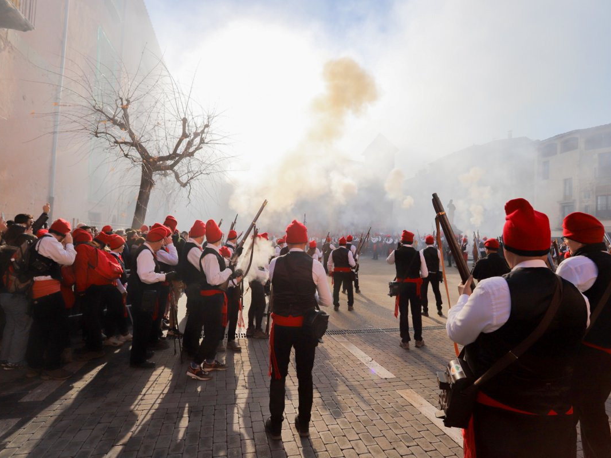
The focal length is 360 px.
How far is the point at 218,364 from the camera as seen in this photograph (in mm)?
5300

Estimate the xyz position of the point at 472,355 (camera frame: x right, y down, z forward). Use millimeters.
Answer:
(978, 743, 2068)

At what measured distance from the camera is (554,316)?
1.79 metres

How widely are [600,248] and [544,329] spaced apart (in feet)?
6.35

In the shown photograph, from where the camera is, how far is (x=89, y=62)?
14605 mm

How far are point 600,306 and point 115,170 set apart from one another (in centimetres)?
2144

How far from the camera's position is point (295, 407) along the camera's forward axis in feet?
13.8

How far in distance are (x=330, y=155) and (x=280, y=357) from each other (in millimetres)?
41919

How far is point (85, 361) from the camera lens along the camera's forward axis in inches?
220

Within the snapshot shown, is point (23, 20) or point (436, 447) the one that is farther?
point (23, 20)

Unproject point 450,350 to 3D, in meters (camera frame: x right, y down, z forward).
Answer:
(2.66, 2.23, 6.48)

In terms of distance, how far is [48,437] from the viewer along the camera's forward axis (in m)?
3.45

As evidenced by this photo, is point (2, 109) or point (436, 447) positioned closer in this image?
point (436, 447)

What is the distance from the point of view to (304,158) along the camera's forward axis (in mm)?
33473

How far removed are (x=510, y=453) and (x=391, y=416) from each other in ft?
7.30

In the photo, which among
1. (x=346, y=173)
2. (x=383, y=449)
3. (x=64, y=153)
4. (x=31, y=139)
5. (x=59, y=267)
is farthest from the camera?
(x=346, y=173)

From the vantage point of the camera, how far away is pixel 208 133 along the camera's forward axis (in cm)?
1093

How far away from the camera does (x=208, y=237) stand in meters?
5.02

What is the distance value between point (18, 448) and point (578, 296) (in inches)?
181

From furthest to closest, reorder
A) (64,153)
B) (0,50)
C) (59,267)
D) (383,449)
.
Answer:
(64,153) > (0,50) > (59,267) > (383,449)

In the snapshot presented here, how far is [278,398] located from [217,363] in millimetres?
2077

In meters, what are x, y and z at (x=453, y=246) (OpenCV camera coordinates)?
(1.20, 0.14, 2.86)

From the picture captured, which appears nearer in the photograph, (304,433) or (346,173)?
(304,433)
